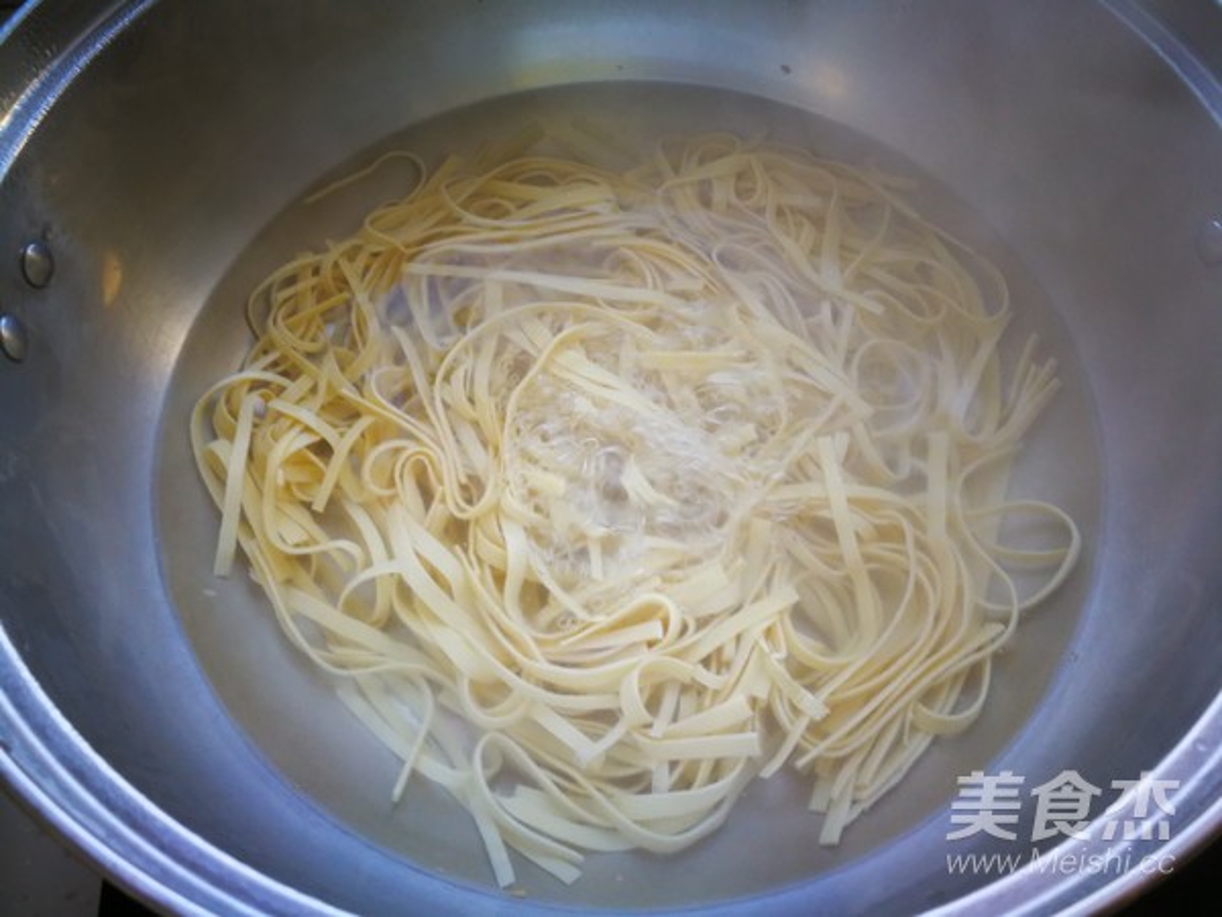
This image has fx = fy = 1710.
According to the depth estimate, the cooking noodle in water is 16.7 inches from the camera.
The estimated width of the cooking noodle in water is 8.7 inches.
